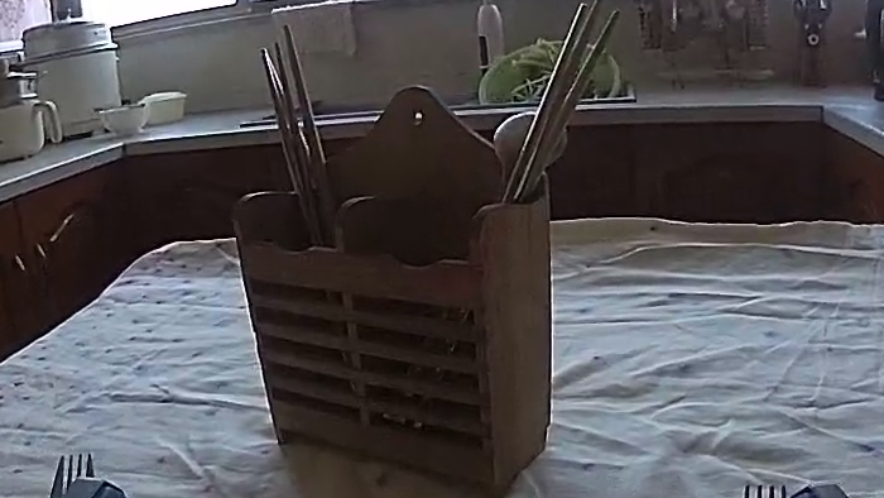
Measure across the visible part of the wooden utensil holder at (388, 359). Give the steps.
Actual size ≈ 15.5 cm
Edges: (258, 345), (551, 347)
Size in pixels = √((551 − 258)² + (347 − 345)²) = 293 px
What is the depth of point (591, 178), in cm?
140.1
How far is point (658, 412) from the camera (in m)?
0.42
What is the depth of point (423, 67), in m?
1.93
